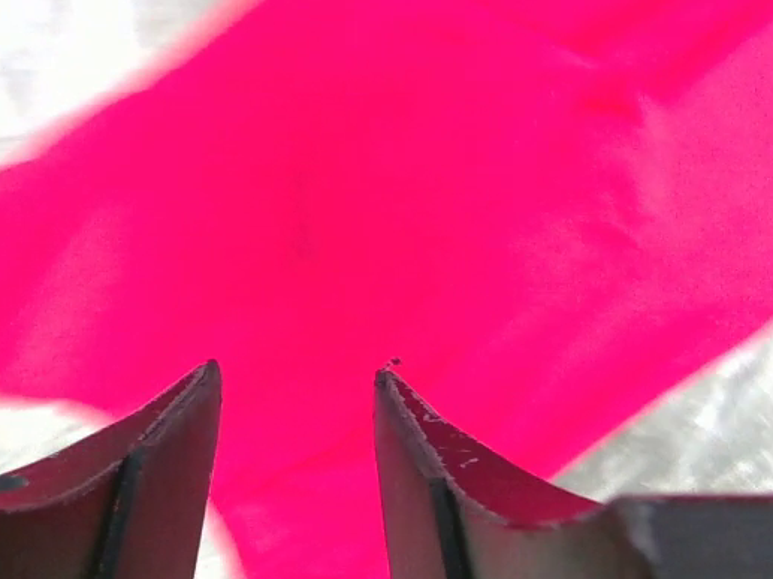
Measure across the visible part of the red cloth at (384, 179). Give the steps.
Real span ~ 22.1 cm
Endpoints: (254, 6), (586, 448)
Span in pixels = sqrt((586 - 254)**2 + (448 - 6)**2) = 553 px
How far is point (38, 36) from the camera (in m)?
0.185
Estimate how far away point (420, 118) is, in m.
0.199
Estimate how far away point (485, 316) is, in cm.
22.5
